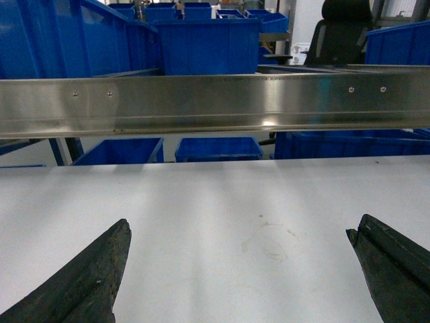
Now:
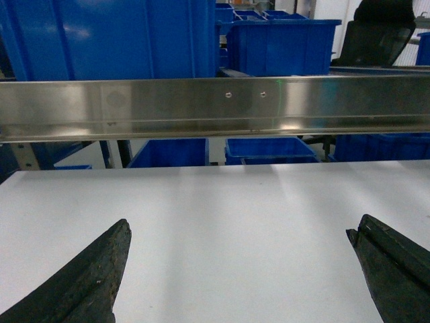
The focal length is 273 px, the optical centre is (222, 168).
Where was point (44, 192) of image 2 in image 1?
out of view
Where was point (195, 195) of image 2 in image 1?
[47, 192]
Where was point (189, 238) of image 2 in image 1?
[6, 234]
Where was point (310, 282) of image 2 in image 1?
hidden
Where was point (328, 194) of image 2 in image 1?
[175, 193]
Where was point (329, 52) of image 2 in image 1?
[254, 51]
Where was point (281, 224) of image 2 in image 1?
[105, 221]
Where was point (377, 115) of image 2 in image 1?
[226, 114]
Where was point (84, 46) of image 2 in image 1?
out of view
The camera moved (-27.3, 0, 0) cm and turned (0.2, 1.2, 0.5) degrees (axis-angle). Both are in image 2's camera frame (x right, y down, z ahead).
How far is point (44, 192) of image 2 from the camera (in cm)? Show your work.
Same point in image 1: out of view, so can't triangulate
Depth by eye: about 48.4 cm
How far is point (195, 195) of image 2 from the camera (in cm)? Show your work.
Same point in image 1: (47, 192)
Lens distortion: small
With the camera's turn undone = (47, 192) rotated by (-0.2, -1.2, -0.5) degrees = (39, 195)
Shift in x = 39 - 195 = -156 px
Pixels from centre = 39 - 222 = -183 px
Depth = (focal length * move right - pixels from centre * move ahead) / shift = (273 * (-27.3) - (-183) * 0) / (-156) = (-7452.9 - 0) / (-156) = -7452.9 / (-156) = 47.8 cm
